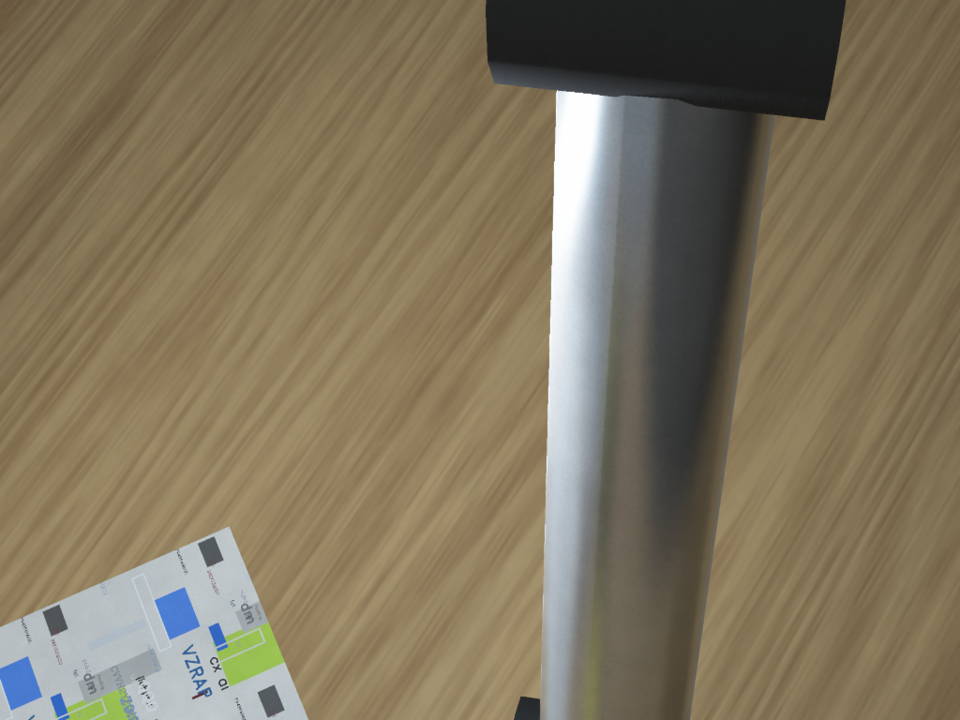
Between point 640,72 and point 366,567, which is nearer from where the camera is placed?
point 640,72

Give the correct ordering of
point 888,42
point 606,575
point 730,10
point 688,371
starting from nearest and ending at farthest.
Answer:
point 730,10, point 688,371, point 606,575, point 888,42

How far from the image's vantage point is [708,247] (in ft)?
1.404

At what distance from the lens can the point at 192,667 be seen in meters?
0.840

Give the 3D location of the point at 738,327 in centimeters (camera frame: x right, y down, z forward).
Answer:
(6.4, -0.8, 46.4)

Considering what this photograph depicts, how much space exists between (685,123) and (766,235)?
1.694 feet

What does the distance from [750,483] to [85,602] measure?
1.007 ft

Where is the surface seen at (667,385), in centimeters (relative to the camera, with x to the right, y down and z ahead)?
(4.6, 0.6, 46.1)

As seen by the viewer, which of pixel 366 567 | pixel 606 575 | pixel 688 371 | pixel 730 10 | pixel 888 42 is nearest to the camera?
pixel 730 10

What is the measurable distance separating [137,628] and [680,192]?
504 mm

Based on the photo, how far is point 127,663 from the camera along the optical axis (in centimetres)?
84.3

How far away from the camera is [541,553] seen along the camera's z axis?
33.48 inches

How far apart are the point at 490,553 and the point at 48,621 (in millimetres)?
203

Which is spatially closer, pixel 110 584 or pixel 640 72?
pixel 640 72

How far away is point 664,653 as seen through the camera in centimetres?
55.4

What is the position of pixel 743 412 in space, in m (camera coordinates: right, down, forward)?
(0.122, 0.024, 0.871)

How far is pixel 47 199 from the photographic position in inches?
37.02

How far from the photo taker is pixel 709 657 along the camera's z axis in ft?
2.711

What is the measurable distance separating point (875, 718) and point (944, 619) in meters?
0.055

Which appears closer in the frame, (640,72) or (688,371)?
(640,72)

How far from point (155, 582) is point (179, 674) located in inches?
1.77

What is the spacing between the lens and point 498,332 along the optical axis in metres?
0.895

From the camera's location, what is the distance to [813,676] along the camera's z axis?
0.820 metres
